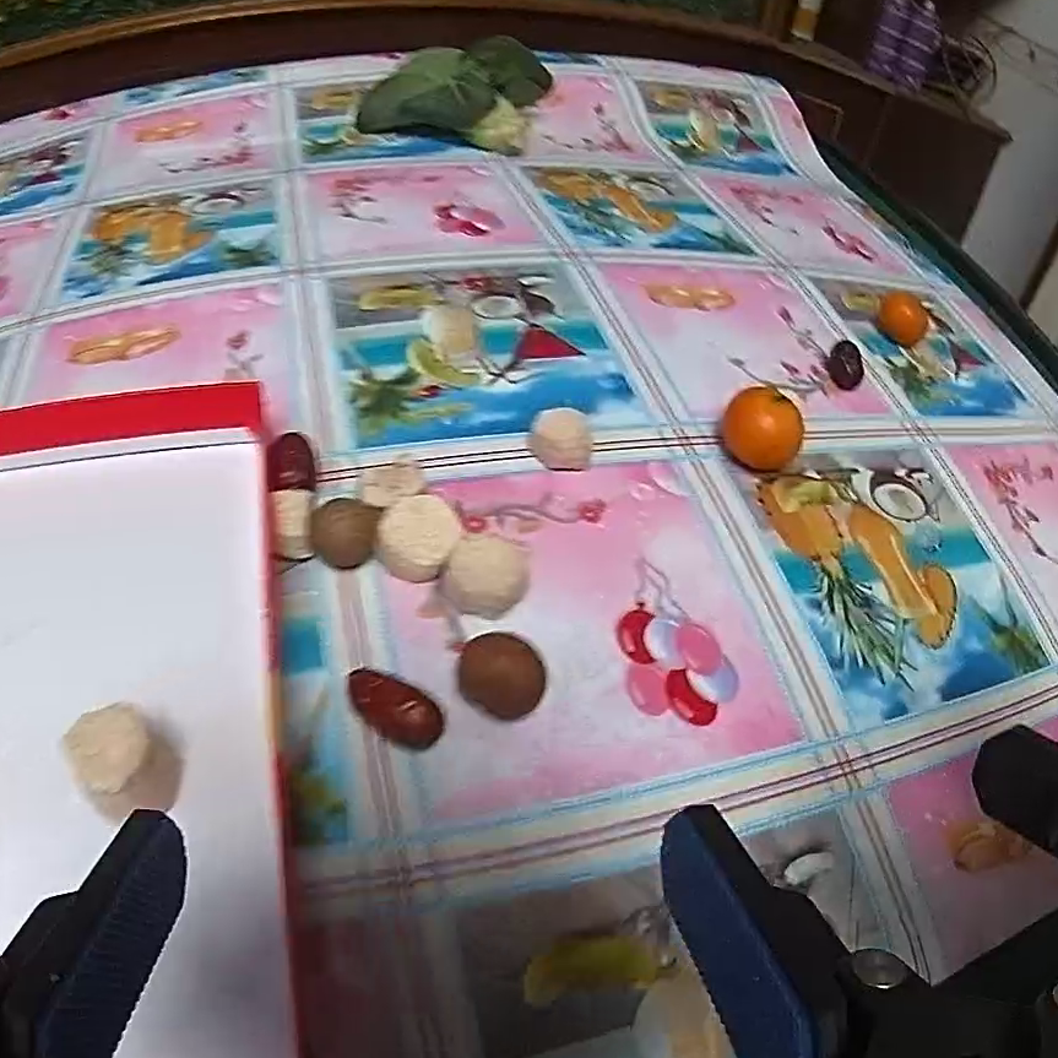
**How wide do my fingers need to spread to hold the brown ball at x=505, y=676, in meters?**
roughly 0.028 m

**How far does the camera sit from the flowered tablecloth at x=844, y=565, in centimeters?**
Maybe 27.5 cm.

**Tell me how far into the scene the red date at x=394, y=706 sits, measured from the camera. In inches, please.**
That's 8.6 in.

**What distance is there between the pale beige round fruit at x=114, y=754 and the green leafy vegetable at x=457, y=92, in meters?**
Roughly 0.529 m in a straight line.

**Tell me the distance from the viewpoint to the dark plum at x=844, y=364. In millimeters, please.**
The depth is 341 mm.

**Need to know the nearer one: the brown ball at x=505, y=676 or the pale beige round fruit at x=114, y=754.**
The pale beige round fruit.

